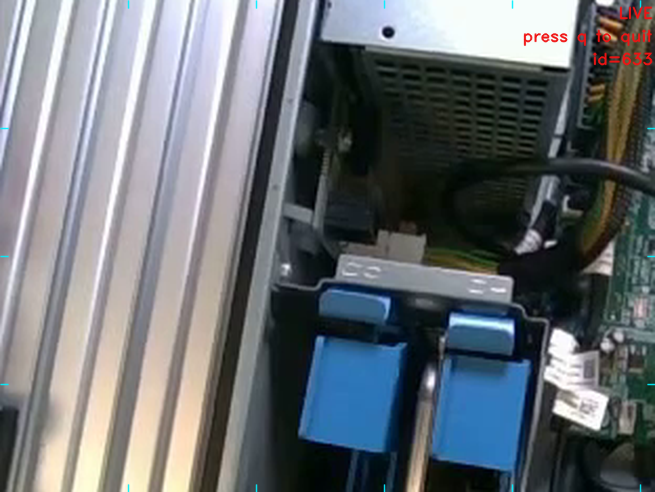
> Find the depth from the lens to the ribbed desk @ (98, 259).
The depth of the ribbed desk @ (98, 259) is 40.0 cm.
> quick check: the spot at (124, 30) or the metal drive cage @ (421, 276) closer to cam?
When the spot at (124, 30) and the metal drive cage @ (421, 276) are compared by distance to the camera, the closer is the metal drive cage @ (421, 276).
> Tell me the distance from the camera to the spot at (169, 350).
As far as I can tell, the spot at (169, 350) is 38.4 cm from the camera.
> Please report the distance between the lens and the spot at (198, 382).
The spot at (198, 382) is at a depth of 37.8 cm.
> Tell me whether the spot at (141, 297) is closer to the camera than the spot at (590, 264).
No.
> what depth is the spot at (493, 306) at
The camera sees the spot at (493, 306) at a depth of 20.4 cm.
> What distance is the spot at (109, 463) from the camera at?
Along the camera's viewing axis, the spot at (109, 463) is 37.7 cm out.
